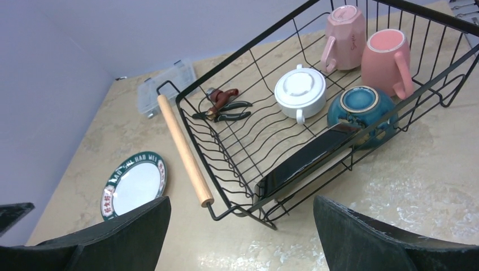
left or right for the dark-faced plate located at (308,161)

Right

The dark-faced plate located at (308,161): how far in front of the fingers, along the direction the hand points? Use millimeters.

Approximately 117 millimeters

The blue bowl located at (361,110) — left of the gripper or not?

No

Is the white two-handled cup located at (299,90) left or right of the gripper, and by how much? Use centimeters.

Right: 12.0 centimeters

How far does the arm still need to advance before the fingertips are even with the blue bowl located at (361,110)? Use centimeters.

Approximately 24.2 centimeters

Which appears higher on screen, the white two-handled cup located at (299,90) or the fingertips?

The white two-handled cup located at (299,90)

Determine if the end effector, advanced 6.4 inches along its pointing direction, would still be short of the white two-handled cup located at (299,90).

Yes

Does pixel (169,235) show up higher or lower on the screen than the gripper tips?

Lower

